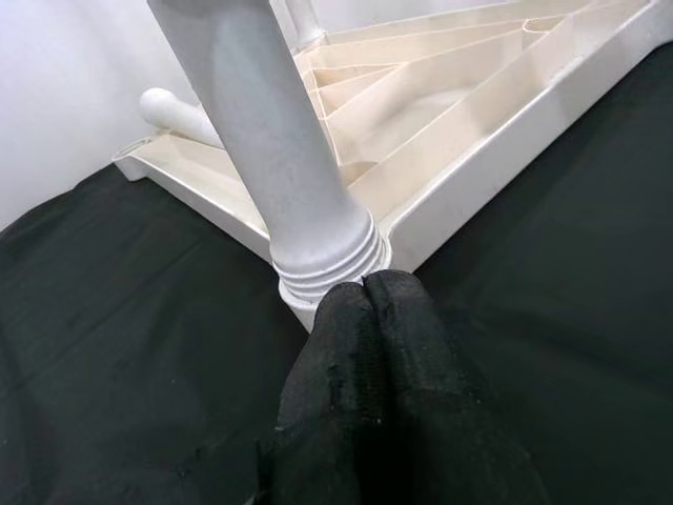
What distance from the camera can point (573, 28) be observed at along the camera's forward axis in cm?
24.2

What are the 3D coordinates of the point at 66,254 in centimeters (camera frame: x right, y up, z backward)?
(-25.6, -0.2, -39.8)

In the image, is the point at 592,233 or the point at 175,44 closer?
the point at 175,44

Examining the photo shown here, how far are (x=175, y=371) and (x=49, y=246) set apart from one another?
0.989ft

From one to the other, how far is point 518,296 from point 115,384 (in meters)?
0.210

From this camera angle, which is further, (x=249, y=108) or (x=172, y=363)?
(x=172, y=363)

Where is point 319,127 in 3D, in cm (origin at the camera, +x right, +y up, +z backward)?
(-0.7, 4.0, -13.6)

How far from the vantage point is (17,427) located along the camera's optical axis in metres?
0.231

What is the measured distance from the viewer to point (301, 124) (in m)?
0.128

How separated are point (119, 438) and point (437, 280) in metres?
0.164

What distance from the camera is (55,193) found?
614 mm

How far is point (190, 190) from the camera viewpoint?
0.956 ft

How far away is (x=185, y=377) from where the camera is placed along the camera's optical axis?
0.213 m

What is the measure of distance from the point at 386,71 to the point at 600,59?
13.7 cm

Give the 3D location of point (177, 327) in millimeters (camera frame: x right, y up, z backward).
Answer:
(-94, -44, -246)

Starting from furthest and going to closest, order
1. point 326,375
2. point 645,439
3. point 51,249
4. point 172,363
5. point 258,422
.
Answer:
1. point 51,249
2. point 172,363
3. point 258,422
4. point 645,439
5. point 326,375

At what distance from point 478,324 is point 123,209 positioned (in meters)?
0.384

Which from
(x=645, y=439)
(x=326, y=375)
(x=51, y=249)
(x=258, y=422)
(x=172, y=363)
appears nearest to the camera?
(x=326, y=375)

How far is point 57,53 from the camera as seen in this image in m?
0.561

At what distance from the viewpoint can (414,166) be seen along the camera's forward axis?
201 mm

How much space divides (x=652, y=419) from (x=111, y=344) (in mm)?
269

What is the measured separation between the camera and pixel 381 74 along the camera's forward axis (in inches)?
11.99

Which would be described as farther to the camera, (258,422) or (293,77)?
(258,422)
